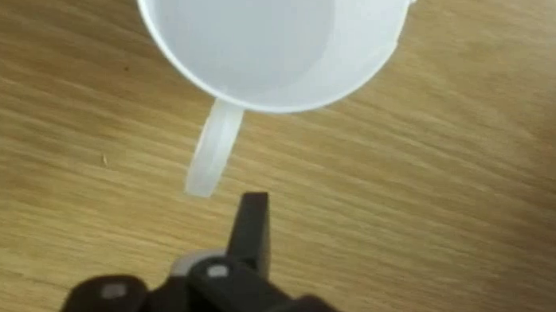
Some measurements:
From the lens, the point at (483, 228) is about 10 in away.
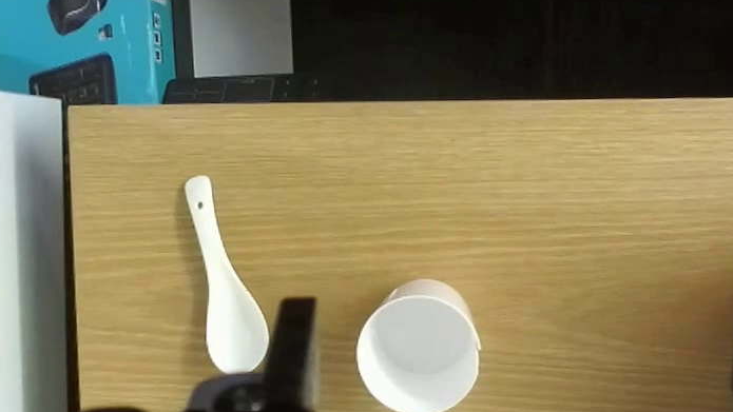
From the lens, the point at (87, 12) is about 28 in away.
